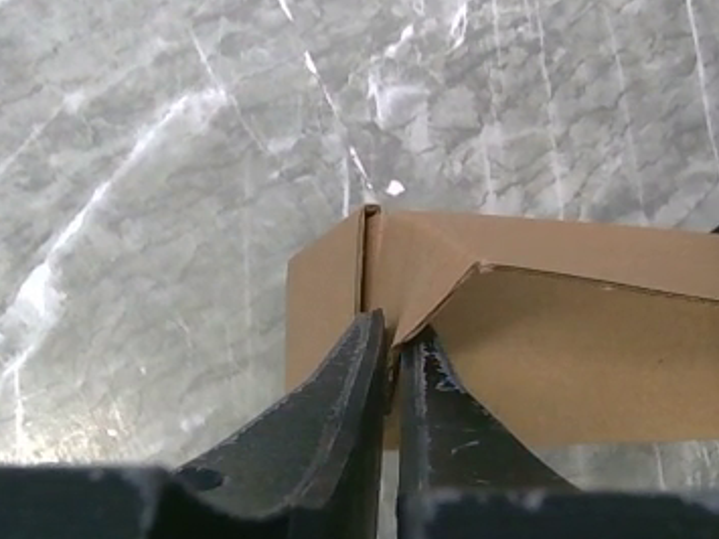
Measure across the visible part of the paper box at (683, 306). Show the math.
Real size ≈ 4.6 cm
Edge pixels: (674, 438), (689, 232)
Size in the image = √((689 − 674)² + (438 − 232)²) = 207 px
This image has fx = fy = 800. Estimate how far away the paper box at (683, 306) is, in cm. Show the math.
Depth = focal length × real size / size in the image = 800 × 4.6 / 207 = 17.8 cm
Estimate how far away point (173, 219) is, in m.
0.260
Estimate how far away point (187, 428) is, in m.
0.242
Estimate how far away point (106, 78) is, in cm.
26.9
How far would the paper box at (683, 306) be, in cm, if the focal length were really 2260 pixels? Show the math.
Depth = focal length × real size / size in the image = 2260 × 4.6 / 207 = 50.2 cm
